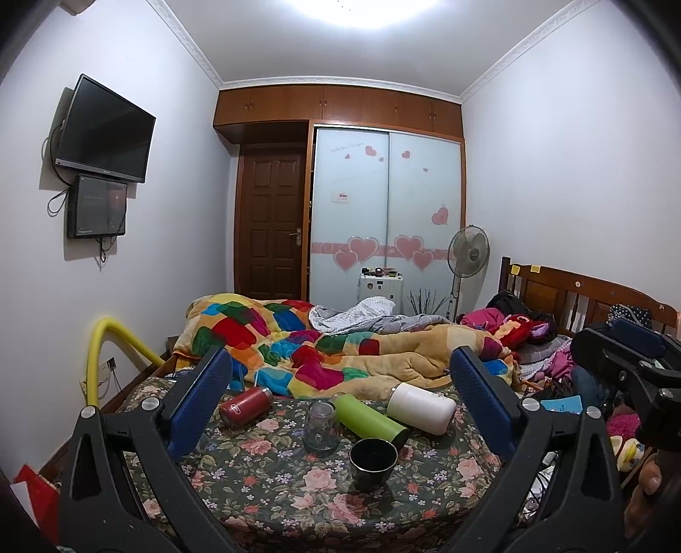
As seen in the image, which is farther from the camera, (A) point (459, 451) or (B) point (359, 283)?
(B) point (359, 283)

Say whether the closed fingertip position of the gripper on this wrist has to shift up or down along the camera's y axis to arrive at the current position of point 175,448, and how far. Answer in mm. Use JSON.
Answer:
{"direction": "down", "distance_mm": 24}

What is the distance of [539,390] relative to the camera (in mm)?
766

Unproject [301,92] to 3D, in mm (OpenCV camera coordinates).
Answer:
(-399, -1800, 2128)

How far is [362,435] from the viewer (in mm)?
432

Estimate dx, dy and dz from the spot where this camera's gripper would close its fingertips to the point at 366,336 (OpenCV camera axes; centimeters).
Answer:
(10.3, 22.3, 92.7)

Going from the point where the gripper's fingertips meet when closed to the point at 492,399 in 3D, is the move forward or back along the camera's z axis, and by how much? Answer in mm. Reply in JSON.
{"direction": "back", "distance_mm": 53}

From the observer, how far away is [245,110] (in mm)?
2128

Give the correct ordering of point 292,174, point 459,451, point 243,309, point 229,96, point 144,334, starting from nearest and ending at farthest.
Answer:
point 459,451 → point 243,309 → point 144,334 → point 229,96 → point 292,174

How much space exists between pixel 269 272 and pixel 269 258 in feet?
0.514

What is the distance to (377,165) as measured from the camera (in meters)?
2.314

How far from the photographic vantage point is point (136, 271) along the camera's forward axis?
1.291 meters

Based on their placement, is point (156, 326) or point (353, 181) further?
point (353, 181)

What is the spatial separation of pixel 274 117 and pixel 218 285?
1902 mm

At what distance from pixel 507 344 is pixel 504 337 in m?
0.048

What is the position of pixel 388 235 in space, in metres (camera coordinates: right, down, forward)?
(0.440, -0.359, 2.411)

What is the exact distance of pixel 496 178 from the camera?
1785 millimetres

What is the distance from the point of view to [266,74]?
1.957 meters

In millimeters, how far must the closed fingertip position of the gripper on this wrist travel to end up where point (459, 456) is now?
465

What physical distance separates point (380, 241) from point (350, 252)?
295 mm

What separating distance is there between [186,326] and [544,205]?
208.1cm

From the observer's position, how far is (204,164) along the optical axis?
7.030 ft

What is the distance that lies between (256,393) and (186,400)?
0.502m

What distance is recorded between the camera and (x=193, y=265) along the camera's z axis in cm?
214.4

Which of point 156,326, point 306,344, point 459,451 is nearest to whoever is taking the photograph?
point 459,451

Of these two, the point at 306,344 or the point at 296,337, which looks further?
the point at 296,337

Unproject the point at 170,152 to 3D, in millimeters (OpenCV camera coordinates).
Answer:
(-1298, -928, 1518)
